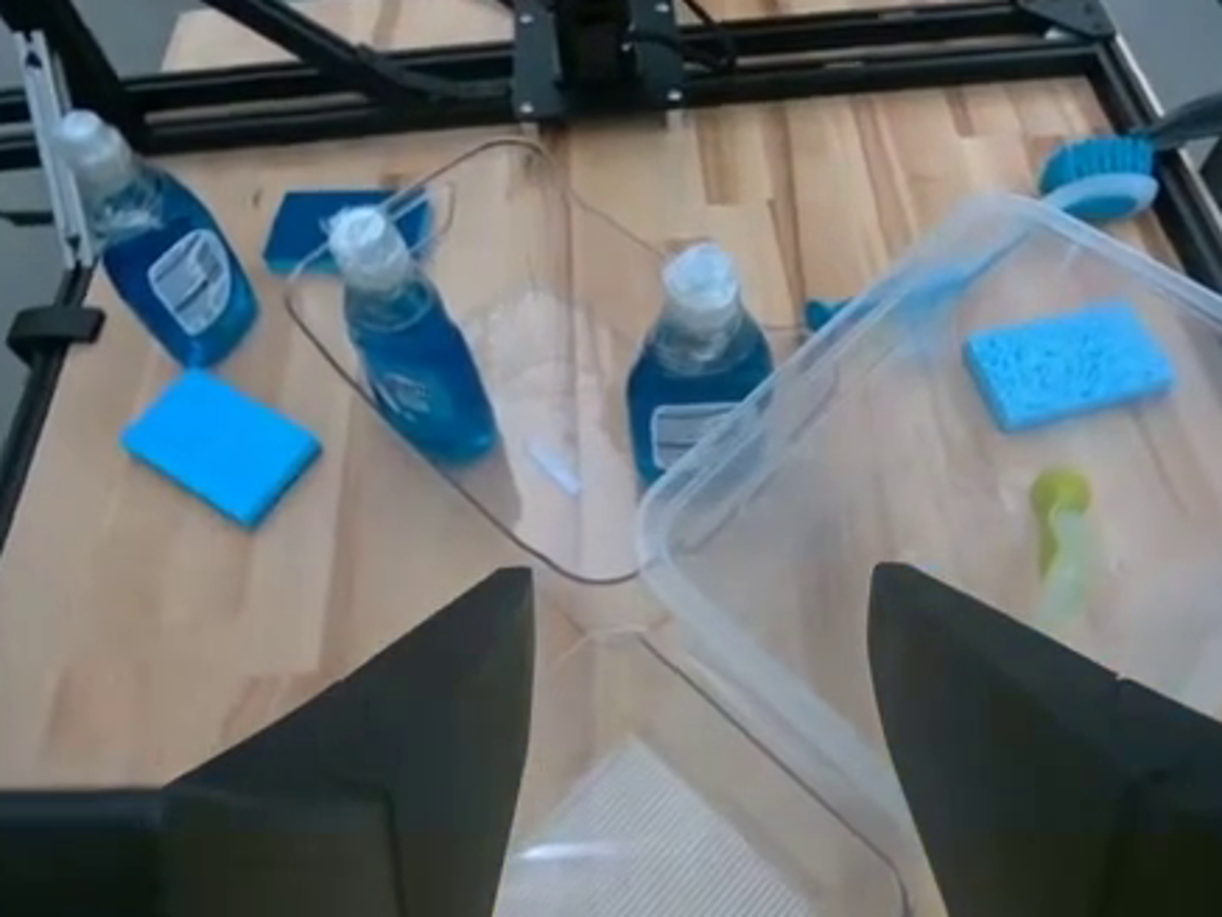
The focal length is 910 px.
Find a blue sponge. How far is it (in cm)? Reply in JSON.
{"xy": [205, 437], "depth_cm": 53.2}
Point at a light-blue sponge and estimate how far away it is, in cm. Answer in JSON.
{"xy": [1064, 367], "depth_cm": 52.2}
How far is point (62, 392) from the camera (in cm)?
57.4
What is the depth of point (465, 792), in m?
0.074
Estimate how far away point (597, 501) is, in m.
0.509
